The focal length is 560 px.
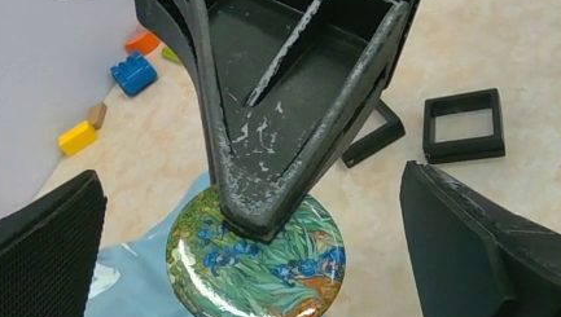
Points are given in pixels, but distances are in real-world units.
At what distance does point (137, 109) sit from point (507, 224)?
768mm

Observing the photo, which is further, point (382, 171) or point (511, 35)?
point (511, 35)

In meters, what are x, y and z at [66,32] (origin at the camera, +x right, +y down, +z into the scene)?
(-0.325, -0.190, 0.822)

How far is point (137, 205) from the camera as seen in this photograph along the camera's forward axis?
674 mm

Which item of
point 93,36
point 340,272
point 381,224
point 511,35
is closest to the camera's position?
point 340,272

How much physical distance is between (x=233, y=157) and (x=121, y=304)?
1.249 ft

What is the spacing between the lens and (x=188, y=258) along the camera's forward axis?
13.4 centimetres

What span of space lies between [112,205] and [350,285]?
0.345 metres

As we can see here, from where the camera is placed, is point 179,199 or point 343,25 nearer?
point 343,25

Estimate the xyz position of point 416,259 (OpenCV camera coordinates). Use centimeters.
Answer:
(3.3, 2.4, 14.0)

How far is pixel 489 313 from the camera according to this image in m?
0.099

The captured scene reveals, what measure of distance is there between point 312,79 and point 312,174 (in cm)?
3.0

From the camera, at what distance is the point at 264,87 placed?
154 millimetres

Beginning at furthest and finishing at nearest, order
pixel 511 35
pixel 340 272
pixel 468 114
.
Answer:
1. pixel 511 35
2. pixel 468 114
3. pixel 340 272

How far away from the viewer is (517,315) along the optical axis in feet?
0.289

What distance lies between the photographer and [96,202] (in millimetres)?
137

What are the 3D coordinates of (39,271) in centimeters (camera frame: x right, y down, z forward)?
(-4.4, 2.0, 10.1)

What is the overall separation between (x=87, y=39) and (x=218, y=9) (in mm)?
753

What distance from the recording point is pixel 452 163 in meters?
0.523

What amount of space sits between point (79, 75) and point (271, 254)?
79.0cm

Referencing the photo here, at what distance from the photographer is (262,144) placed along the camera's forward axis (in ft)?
0.477

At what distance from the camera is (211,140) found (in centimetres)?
14.7
